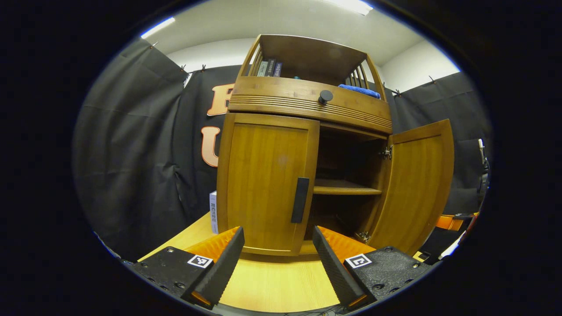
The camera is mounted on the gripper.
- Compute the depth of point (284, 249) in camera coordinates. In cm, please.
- 39.8 cm.
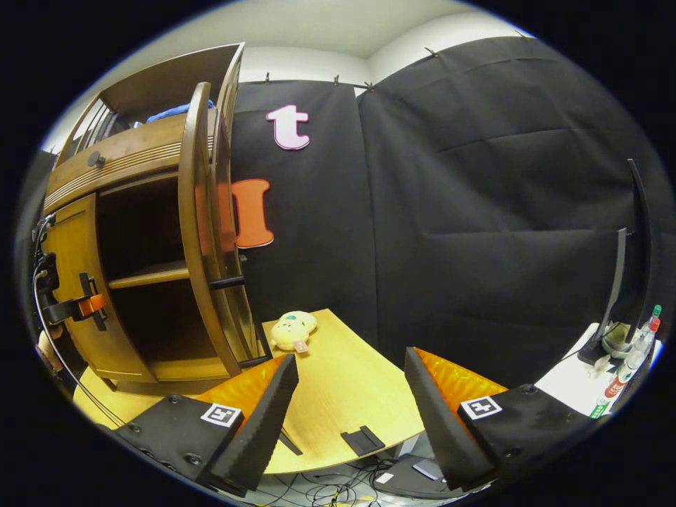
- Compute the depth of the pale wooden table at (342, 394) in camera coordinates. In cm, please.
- 46.4 cm.
